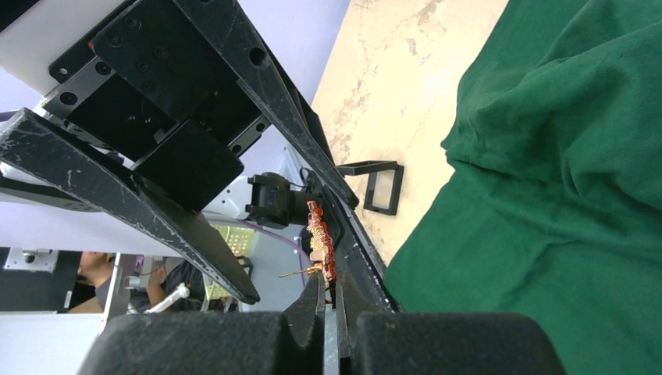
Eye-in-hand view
Question: distance from camera to the spot at x=307, y=294? In inches, please.
Answer: ~4.2 inches

Question: Now find how far the spot at x=233, y=187 is from the spot at x=334, y=181. In inches, please.
Answer: ~16.7 inches

Question: Depth reading at the spot at x=332, y=28? In inches, please.
Answer: ~29.1 inches

Question: The spot at x=334, y=181 and the spot at x=233, y=187: which of them is farther from the lens?
Answer: The spot at x=233, y=187

Question: Is the spot at x=4, y=89 less than 61 inches out from the lens?
Answer: Yep

Question: distance the spot at x=4, y=89 and the spot at x=307, y=294
In inches, please.
Answer: ~34.1 inches

